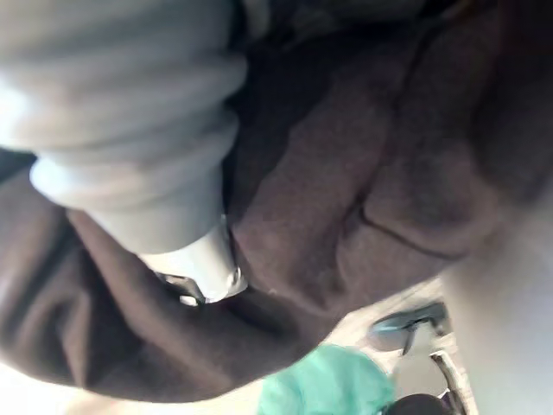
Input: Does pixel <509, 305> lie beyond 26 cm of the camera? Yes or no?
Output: No
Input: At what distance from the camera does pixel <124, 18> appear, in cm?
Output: 7.5
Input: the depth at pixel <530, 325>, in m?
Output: 0.130
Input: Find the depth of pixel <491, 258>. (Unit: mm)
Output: 149
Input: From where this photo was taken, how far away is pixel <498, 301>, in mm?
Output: 147
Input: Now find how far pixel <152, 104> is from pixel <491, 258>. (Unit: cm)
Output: 18.9
